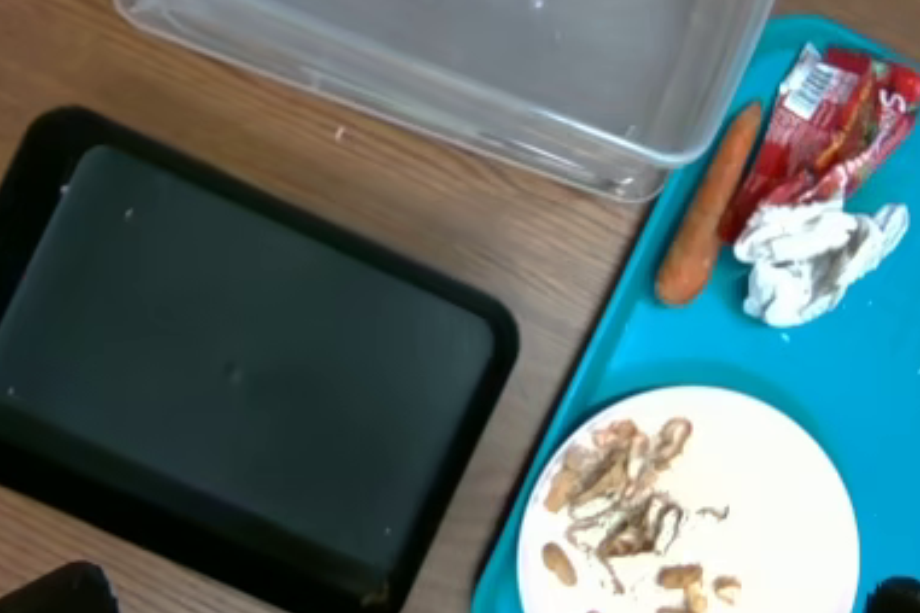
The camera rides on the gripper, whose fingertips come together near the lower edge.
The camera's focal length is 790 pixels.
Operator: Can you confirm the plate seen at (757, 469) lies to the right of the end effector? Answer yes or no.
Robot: yes
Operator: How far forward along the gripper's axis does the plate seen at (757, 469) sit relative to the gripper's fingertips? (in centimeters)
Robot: 28.4 cm
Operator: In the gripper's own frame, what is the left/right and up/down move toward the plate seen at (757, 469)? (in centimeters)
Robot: right by 14.6 cm, down by 18.7 cm
